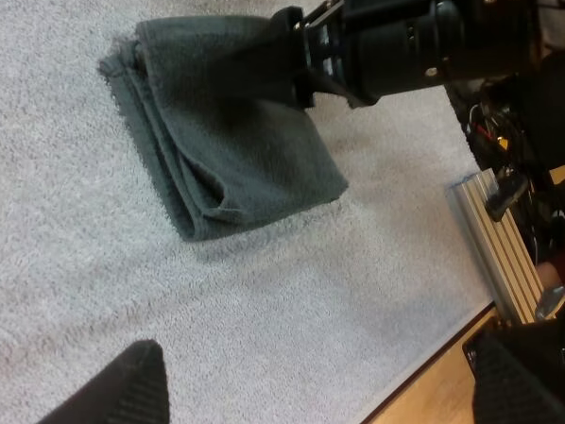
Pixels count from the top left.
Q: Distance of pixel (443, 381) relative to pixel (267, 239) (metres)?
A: 0.214 metres
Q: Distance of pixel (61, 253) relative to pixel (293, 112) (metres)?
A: 0.199 metres
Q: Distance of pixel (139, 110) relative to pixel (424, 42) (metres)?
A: 0.178 metres
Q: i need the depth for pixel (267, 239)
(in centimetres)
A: 41.0 centimetres
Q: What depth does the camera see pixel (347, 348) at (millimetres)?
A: 430 millimetres
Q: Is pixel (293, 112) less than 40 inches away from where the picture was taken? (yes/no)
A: yes
